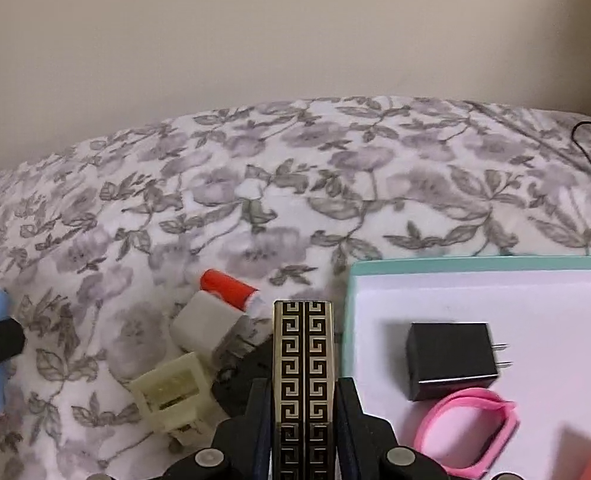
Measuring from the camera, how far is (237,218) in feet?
1.097

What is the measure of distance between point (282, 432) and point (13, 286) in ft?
1.359

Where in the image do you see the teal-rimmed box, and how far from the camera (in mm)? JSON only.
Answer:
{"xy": [526, 263], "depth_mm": 225}

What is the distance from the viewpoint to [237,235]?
1.055 feet

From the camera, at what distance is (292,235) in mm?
309

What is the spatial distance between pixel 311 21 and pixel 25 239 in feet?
1.592

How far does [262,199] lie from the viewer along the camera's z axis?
34.0cm

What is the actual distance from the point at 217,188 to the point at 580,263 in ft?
1.101

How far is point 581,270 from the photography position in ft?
0.724

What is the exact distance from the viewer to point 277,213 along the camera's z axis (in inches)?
12.94

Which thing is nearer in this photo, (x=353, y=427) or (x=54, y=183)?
(x=353, y=427)

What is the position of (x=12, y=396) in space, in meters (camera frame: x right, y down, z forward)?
(-0.266, 0.132, 0.237)

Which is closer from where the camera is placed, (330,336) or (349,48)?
(330,336)

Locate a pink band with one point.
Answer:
[468,435]

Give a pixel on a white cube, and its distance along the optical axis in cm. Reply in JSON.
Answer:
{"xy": [205, 327], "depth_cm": 23.1}

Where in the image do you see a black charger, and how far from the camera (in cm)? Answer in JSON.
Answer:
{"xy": [450, 360], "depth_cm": 18.2}

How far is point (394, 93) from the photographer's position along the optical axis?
479 mm

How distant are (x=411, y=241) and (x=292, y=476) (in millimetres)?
227

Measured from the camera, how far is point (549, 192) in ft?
0.998

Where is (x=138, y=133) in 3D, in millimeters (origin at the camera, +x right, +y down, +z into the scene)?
(-248, -178, 530)

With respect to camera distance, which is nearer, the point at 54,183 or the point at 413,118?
the point at 413,118
